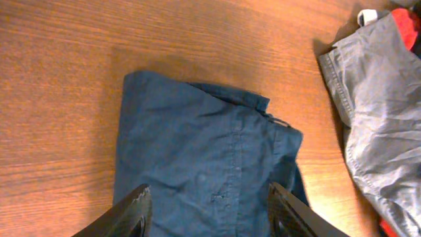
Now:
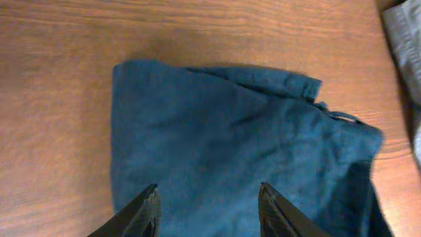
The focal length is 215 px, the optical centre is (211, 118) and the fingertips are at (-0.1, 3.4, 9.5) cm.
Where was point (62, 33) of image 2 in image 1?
[94, 52]
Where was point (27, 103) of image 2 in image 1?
[65, 93]
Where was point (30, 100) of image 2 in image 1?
[67, 92]
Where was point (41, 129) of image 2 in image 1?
[71, 111]
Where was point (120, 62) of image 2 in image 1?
[129, 73]
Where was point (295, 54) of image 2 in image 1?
[252, 80]
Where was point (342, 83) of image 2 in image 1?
[287, 104]
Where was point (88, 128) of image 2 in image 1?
[103, 114]
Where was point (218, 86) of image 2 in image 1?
[194, 94]
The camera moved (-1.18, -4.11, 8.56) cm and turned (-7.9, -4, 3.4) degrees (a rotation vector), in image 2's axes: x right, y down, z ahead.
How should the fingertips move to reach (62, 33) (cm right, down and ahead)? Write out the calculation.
In image 1: (94, 52)
Lens distortion: small
Without the rotation = (94, 52) rotated by (7.9, 4, -3.4) degrees = (103, 28)
Shift in x = 103 - 62 = 41 px
Pixels from centre = 103 - 211 = -108 px
Depth = (focal length · move right - pixels from centre · move ahead) / shift = (215 · (-1.18) - (-108) · 8.56) / 41 = (-253.7 - (-924.48)) / 41 = 670.78 / 41 = 16.4 cm
Right of the camera ≈ -11.6 cm
Down from the camera ≈ -6.6 cm
Offset = (right, down, depth) - fingertips = (-11.6, -6.6, 16.4) - (-0.1, 3.4, 9.5) = (-11.5, -10.0, 6.9) cm
Would the fingertips close on that exact spot? no
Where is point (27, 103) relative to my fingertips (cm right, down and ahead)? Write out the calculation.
In image 1: (65, 93)
Lens distortion: small
Without the rotation = (65, 93) rotated by (7.9, 4, -3.4) degrees = (81, 72)
Shift in x = 81 - 27 = 54 px
Pixels from centre = 81 - 211 = -130 px
Depth = (focal length · move right - pixels from centre · move ahead) / shift = (215 · (-1.18) - (-130) · 8.56) / 54 = (-253.7 - (-1112.8)) / 54 = 859.1 / 54 = 15.9 cm
Right of the camera ≈ -13.8 cm
Down from the camera ≈ -1.2 cm
Offset = (right, down, depth) - fingertips = (-13.8, -1.2, 15.9) - (-0.1, 3.4, 9.5) = (-13.7, -4.6, 6.4) cm
Would the fingertips close on that exact spot? no
